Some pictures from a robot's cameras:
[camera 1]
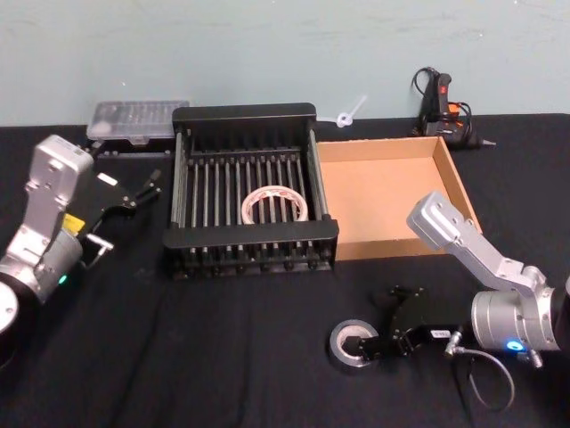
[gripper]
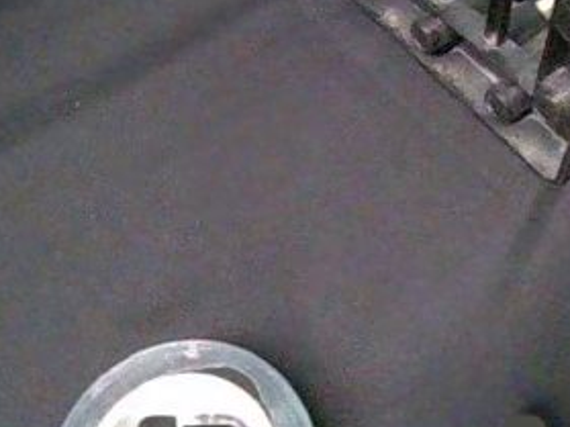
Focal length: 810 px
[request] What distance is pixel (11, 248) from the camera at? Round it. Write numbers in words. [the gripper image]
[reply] twenty-four centimetres
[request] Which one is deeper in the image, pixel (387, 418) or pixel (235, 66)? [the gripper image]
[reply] pixel (235, 66)
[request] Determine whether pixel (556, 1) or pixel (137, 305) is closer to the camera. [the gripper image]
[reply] pixel (556, 1)
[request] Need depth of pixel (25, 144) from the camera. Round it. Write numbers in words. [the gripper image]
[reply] twenty-five centimetres
